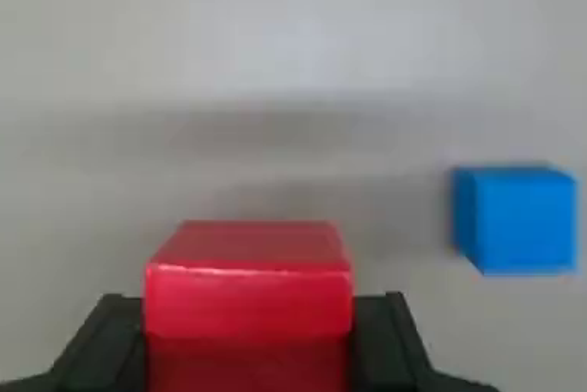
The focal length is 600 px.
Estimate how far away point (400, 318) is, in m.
0.13
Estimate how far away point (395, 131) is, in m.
0.34
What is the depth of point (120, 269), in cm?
34.5
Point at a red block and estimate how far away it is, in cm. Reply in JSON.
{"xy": [248, 334], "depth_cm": 12.5}
